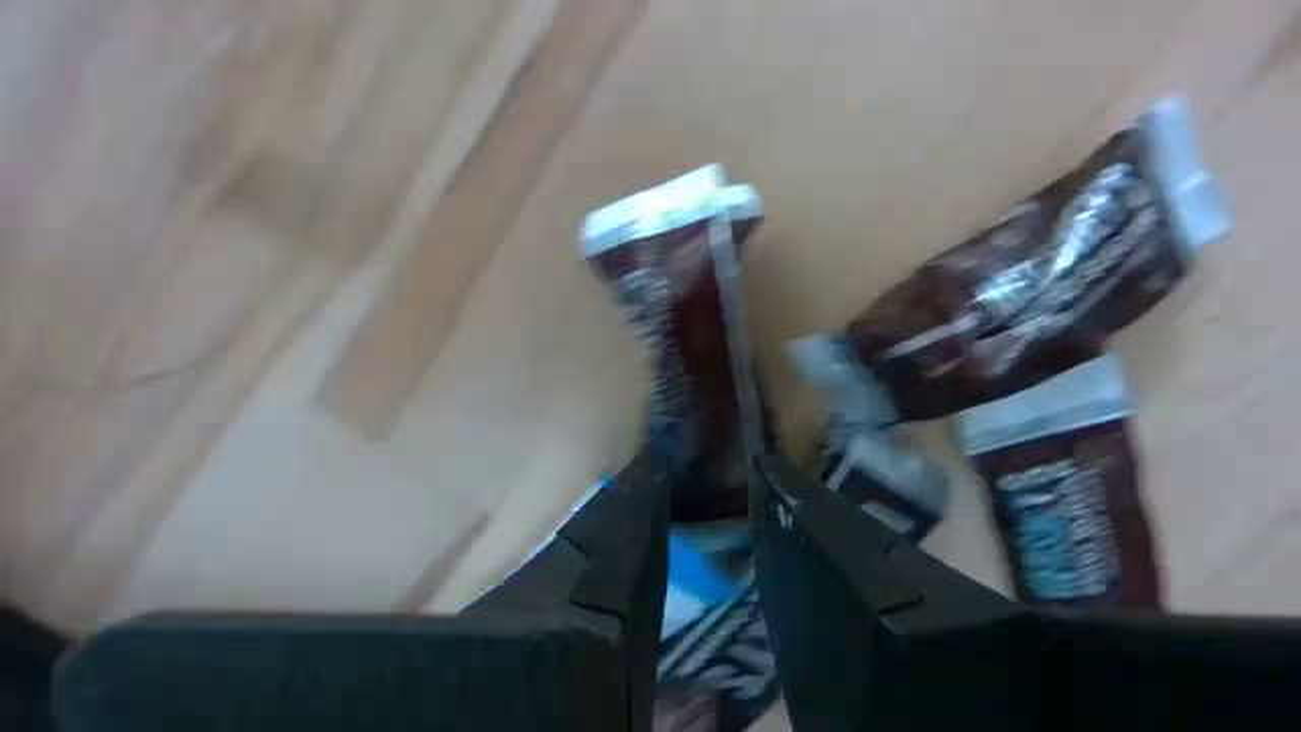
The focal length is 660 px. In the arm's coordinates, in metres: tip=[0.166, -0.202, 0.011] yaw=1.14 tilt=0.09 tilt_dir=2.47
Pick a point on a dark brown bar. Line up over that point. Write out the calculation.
Dark brown bar: pixel (682, 367)
Going straight down, the gripper lands at: (714, 479)
Error right in the picture ≈ -0.006 m
Error up in the picture ≈ 0.019 m
Picture right, in the arm's axes = (cos(yaw), sin(yaw)) = (cos(1.14), sin(1.14)) = (0.418, 0.909)
Picture up, in the arm's axes = (-sin(yaw), cos(yaw)) = (-0.909, 0.418)
Move = error right · picture right + error up · picture up = -0.006 · (0.418, 0.909) + 0.019 · (-0.909, 0.418) = (-0.020, 0.002) m
Target = tip + move = (0.166, -0.202) + (-0.020, 0.002) = (0.146, -0.200) m
Length of the move = √((-0.020)² + 0.002²) = 0.02010 m
Already lined up (within 0.02 m)? 0.02010 ≥ 0.02, so no
